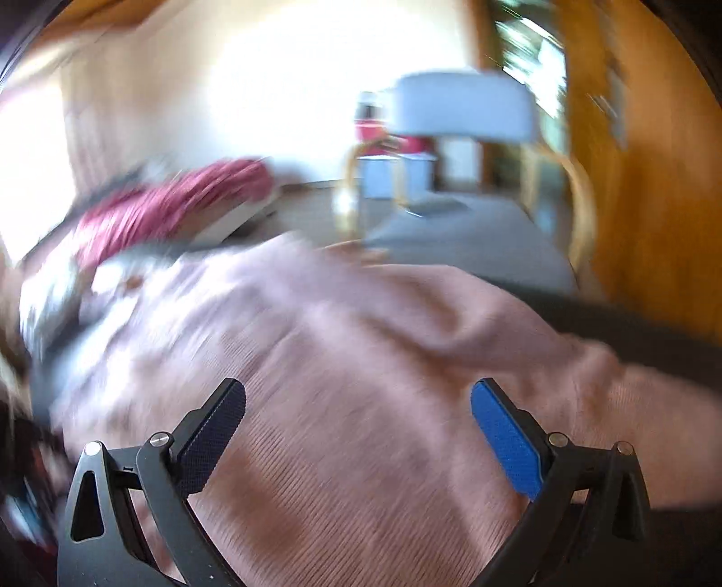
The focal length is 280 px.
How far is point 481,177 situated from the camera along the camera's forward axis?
211.1 centimetres

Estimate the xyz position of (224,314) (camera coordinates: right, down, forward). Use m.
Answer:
(-0.145, 0.015, 0.282)

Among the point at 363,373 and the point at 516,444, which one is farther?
the point at 363,373

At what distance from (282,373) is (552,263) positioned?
53.2cm

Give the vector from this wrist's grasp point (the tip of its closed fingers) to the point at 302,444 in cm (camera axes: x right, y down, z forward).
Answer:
(-3.7, 5.9, 3.5)

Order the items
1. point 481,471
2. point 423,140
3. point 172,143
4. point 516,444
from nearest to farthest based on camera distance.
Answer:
point 516,444 → point 481,471 → point 423,140 → point 172,143

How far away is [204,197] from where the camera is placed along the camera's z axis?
139.1 cm

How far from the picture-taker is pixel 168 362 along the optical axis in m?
0.244

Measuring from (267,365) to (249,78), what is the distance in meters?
3.060

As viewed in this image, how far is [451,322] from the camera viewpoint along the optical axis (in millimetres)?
221

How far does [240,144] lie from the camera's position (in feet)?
8.211

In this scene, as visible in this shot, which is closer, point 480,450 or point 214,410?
point 214,410

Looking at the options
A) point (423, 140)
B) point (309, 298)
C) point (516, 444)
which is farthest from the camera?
point (423, 140)

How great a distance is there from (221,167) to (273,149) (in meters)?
0.995

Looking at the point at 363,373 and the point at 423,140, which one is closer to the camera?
the point at 363,373

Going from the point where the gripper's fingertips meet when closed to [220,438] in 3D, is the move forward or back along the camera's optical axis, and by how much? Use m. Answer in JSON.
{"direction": "back", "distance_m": 0.047}

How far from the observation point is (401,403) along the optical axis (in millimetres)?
178

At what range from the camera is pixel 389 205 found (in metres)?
2.028

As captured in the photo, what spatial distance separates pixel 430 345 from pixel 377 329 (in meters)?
0.046

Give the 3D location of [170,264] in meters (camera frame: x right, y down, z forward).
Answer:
(-0.400, -0.076, 0.498)

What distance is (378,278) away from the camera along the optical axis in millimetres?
250

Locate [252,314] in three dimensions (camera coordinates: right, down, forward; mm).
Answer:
(-107, 15, 273)

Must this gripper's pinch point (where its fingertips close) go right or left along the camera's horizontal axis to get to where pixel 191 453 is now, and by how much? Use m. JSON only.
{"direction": "left", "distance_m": 0.050}

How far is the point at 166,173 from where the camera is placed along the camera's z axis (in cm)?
275.0

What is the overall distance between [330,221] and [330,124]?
1.086 m

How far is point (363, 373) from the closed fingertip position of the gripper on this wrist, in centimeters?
7.5

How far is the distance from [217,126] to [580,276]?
3.413 meters
